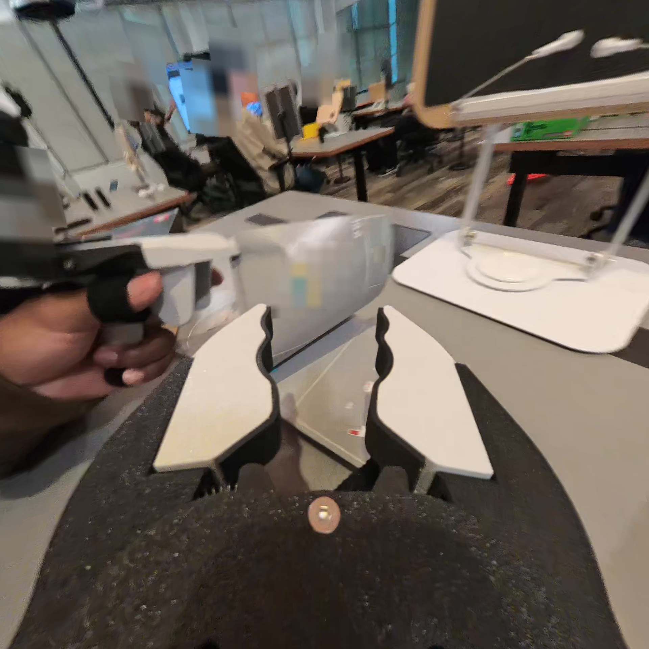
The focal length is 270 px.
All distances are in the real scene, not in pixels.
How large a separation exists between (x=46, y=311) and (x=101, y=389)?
0.078 meters

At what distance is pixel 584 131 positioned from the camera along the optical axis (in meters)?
1.118

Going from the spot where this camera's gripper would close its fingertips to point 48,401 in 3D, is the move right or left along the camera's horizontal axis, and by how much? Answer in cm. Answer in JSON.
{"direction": "left", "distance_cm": 19.1}

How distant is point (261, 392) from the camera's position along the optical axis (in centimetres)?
7.9

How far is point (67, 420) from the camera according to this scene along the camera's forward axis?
211mm

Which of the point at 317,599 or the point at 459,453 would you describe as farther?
the point at 459,453

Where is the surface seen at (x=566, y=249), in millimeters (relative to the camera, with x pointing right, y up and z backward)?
(291, 90, -327)

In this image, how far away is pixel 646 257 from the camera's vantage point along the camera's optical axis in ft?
0.973

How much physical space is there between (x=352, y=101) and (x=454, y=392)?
5492 mm

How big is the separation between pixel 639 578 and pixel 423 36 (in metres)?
0.480

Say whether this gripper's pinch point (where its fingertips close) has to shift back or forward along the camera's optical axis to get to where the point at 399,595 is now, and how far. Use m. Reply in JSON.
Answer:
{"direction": "back", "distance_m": 0.103}

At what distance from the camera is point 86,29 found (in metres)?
4.194

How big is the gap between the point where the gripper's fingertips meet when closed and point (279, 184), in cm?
240.0

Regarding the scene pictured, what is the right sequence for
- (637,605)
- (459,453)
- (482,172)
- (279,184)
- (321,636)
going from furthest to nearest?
(279,184)
(482,172)
(637,605)
(459,453)
(321,636)

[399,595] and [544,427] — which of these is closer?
[399,595]

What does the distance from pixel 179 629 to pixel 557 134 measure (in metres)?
1.659

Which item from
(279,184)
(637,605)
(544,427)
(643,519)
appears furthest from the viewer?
(279,184)

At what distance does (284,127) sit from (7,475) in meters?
2.142

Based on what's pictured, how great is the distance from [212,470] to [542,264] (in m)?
0.380

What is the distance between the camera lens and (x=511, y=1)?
243 millimetres

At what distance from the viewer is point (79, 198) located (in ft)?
7.215

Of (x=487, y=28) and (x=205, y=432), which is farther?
(x=487, y=28)

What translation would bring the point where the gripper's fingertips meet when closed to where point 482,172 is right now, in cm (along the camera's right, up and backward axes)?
(19.0, 17.5, -18.3)

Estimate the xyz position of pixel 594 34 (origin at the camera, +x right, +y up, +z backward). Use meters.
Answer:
(0.212, 0.228, -0.214)

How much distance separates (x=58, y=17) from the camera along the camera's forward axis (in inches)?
84.93

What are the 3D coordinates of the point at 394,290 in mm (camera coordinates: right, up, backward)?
(87, 42, -339)

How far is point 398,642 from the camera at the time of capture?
0.122 feet
